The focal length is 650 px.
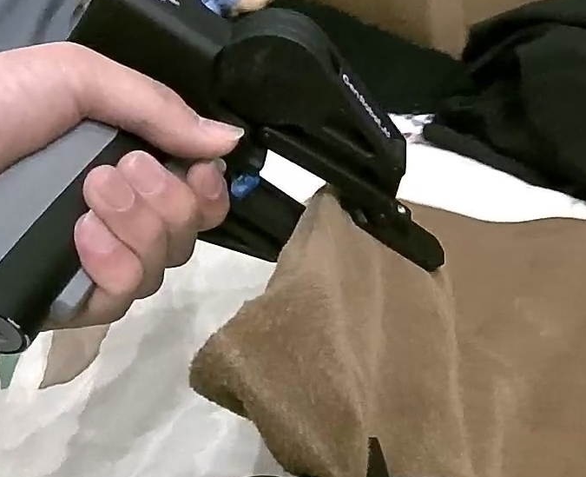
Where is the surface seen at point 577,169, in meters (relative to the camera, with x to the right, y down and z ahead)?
(0.195, -0.051, 0.415)

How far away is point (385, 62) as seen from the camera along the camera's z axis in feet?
2.09

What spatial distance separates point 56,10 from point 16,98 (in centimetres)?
37.3

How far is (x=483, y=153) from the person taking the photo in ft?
1.58

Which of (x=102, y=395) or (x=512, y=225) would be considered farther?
(x=102, y=395)

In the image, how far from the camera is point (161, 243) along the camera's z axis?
0.770ft

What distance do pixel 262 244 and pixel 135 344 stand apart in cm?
21.4

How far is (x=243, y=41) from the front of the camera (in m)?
0.23

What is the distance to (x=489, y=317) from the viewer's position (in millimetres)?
338

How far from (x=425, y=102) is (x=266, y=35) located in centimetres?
39.9

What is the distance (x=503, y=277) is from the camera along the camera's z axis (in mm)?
354

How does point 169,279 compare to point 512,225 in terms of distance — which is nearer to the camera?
point 512,225

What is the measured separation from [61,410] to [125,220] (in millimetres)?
295

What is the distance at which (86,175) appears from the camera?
22.0 centimetres

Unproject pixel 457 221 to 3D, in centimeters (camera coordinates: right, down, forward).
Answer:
(10.2, -1.1, 39.3)

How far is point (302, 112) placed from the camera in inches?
9.72

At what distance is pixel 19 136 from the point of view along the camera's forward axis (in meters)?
0.21

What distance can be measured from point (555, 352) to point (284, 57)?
0.653 feet

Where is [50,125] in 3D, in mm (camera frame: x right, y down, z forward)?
(-86, -41, 215)

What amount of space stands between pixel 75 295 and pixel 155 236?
37 mm
